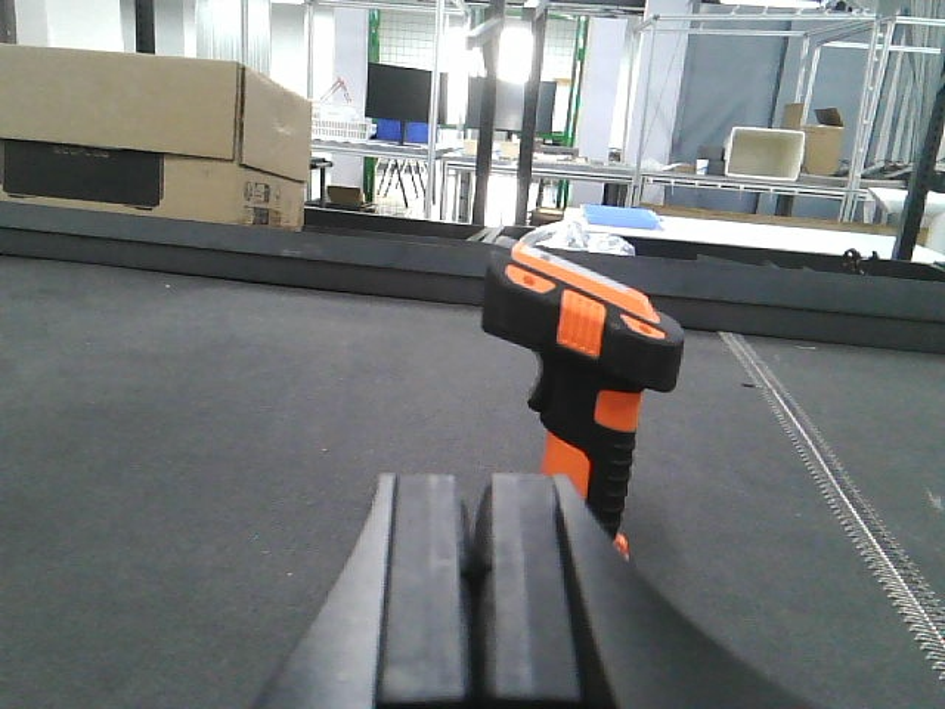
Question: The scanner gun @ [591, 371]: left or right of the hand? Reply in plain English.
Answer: For the scanner gun @ [591, 371], it's right.

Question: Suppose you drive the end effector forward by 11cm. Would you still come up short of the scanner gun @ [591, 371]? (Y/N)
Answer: Y.

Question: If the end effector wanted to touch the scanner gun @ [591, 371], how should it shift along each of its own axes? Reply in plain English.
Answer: You'd move 5.8cm right, 7.1cm down and 21.5cm forward.

